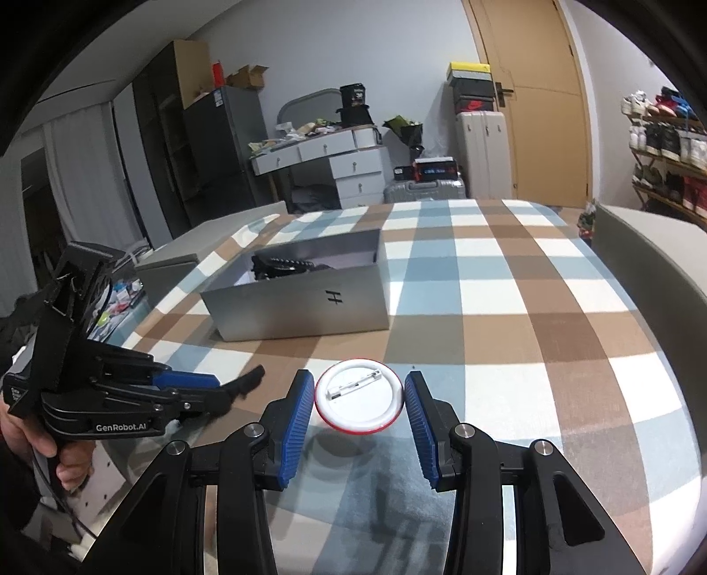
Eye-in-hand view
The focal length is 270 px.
Operator: Checking: how far is the round white badge near (359, 400) from the dresser near (356, 165), in feet? Leave out the unit.
Robot: 5.8
Operator: Camera-to-round white badge near (359, 400) range, in feet? Leave out the unit.
Robot: 0.4
Operator: Which is farther out, the dresser near (356, 165) or the spot at pixel (434, 519)?
Robot: dresser near (356, 165)
Operator: Can you tell if the spot at pixel (199, 229) is more than 1 foot away from the camera?
Robot: Yes
Operator: Estimate the distance from the camera to the spot at pixel (323, 293). (Unit: feet) Leave out the unit.
Robot: 0.7
Operator: In this picture, how far from the camera is the spot at pixel (233, 105), in feet? Leave out the unit.
Robot: 4.9
